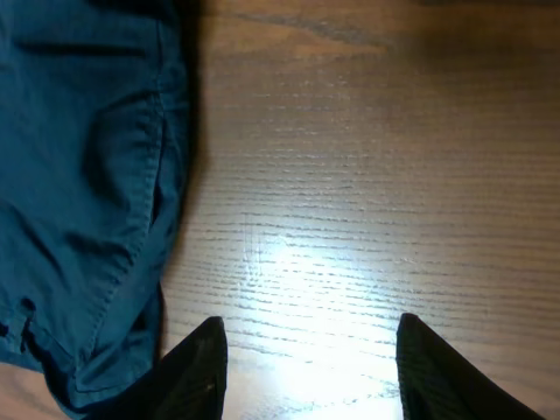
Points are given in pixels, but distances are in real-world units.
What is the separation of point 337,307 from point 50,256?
0.187 m

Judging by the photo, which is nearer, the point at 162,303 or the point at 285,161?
the point at 285,161

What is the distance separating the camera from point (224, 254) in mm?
222

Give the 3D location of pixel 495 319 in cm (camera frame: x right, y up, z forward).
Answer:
(11.2, -5.7, 18.8)

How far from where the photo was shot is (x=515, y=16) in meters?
0.155

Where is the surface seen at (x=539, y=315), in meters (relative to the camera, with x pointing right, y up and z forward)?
(0.132, -0.054, 0.181)

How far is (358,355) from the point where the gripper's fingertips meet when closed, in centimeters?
13.5

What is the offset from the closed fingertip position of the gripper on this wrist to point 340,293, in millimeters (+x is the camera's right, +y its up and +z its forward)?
(26, -12, 114)

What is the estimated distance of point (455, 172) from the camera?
0.580 ft

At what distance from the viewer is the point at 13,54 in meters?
0.223

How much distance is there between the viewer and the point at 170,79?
203 mm

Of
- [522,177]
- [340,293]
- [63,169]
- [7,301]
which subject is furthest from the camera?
[7,301]

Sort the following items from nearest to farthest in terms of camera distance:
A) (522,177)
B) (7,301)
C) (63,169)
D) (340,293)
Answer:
(522,177), (340,293), (63,169), (7,301)

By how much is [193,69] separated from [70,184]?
0.103 metres

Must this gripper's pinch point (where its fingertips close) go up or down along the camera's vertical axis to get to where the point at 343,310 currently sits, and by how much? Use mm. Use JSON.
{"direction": "down", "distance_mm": 22}

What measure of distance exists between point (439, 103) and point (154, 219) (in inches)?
6.52

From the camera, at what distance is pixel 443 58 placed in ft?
0.548

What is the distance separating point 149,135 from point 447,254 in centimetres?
17.1

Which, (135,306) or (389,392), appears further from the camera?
(135,306)

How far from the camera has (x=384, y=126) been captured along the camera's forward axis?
18.1 centimetres

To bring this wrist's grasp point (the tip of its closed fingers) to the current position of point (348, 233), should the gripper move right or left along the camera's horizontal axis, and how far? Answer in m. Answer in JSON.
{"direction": "right", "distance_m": 0.029}

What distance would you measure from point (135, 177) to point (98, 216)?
3.7cm

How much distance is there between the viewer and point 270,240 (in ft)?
0.696

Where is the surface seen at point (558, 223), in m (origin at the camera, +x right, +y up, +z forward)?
(0.133, -0.006, 0.169)

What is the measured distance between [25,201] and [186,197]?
11.0cm

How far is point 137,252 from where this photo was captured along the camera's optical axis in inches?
9.16

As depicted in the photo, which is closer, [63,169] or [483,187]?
[483,187]
